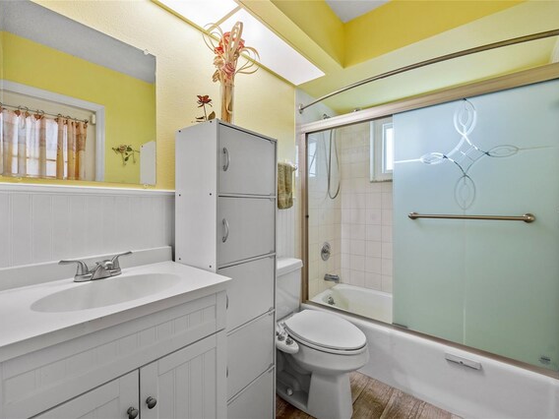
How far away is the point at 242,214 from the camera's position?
1.23 meters

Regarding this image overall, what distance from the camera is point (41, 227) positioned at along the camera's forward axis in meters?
0.96

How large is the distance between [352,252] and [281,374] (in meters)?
1.46

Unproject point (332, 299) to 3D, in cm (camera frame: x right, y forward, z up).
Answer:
(50, 244, -86)

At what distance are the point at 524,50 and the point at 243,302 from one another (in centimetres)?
236

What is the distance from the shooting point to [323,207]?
99.5 inches

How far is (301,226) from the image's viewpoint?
2263 millimetres

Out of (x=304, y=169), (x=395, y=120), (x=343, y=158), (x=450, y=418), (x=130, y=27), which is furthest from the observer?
(x=343, y=158)

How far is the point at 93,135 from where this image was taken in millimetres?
1100

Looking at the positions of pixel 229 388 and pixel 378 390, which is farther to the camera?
pixel 378 390

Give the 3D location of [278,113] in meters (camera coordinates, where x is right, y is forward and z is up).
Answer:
(-0.01, 2.03, 0.77)

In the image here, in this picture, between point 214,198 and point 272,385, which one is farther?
point 272,385

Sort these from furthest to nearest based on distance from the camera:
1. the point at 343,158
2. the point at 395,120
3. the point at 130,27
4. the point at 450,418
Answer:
the point at 343,158 → the point at 395,120 → the point at 450,418 → the point at 130,27

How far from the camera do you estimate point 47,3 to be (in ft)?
3.23

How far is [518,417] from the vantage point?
4.39ft

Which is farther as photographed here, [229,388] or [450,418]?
[450,418]

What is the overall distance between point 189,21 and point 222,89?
490 millimetres

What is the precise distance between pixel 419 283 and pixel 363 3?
6.58ft

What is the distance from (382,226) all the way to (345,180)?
24.2 inches

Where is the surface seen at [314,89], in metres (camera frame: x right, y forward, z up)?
(0.31, 2.30, 1.08)

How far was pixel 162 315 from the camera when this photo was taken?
800 mm

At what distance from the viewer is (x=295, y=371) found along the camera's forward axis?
1.62 meters

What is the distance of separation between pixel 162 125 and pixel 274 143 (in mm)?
591
